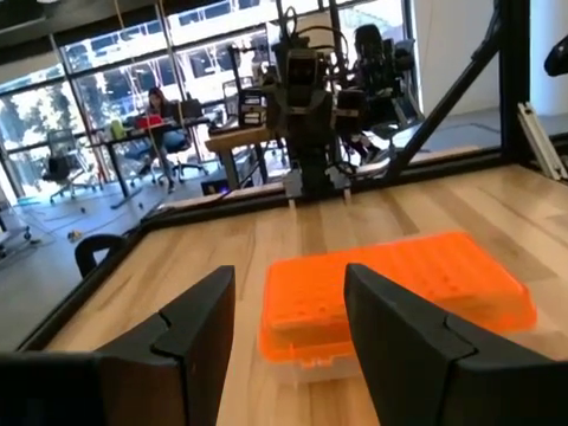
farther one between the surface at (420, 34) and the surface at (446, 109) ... the surface at (420, 34)
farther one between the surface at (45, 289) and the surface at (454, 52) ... the surface at (454, 52)
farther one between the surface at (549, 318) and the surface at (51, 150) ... the surface at (51, 150)
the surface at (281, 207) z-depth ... 0.74 meters
